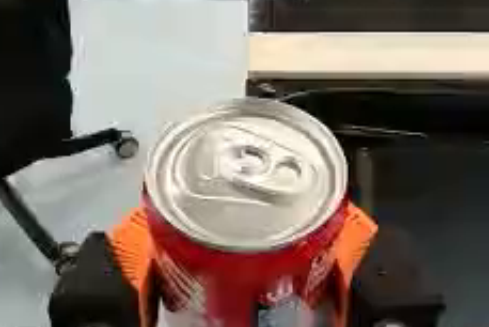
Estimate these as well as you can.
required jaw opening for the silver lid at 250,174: 2.2 in
